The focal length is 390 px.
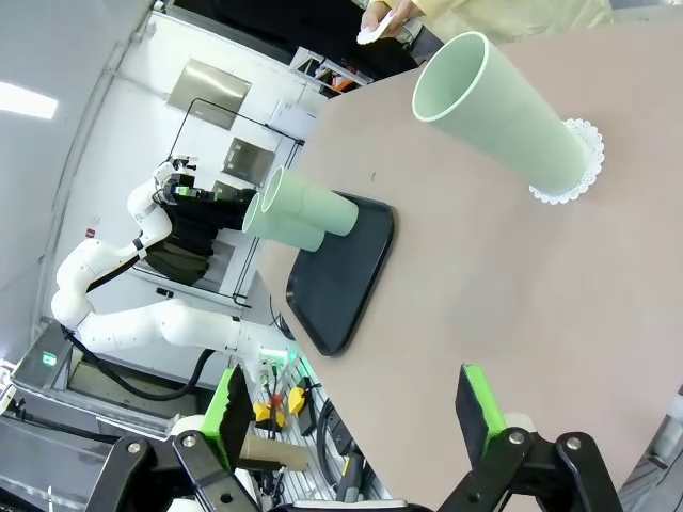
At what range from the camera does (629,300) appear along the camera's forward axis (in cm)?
24.2

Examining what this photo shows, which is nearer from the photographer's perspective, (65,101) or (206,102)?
(65,101)

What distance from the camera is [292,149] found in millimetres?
4365

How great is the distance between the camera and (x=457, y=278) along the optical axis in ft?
1.40

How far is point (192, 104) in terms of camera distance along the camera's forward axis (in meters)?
3.76

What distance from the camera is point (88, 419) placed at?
295.3cm

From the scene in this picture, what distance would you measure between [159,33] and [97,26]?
1224mm

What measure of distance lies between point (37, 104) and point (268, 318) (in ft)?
9.43

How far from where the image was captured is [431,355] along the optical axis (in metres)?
0.42

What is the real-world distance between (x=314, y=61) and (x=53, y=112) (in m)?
2.44

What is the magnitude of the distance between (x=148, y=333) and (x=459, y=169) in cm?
89.6

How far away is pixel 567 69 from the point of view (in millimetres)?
347

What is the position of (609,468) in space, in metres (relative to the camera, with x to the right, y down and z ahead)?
(0.195, 0.147, 0.209)

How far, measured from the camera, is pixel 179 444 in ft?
0.30

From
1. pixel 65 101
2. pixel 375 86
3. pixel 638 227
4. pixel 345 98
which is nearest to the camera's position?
pixel 638 227

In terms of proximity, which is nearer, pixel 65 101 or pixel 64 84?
pixel 64 84

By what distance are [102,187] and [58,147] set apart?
2.901 feet

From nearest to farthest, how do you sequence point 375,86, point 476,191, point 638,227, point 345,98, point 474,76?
point 638,227 < point 474,76 < point 476,191 < point 375,86 < point 345,98

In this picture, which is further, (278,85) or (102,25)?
(278,85)

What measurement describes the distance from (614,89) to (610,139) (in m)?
0.06

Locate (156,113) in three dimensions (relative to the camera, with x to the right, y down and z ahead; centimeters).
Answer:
(-204.9, -168.8, 364.0)

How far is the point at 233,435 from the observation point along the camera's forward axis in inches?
4.52

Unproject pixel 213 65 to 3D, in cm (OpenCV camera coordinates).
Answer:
(-144.9, -225.4, 372.3)
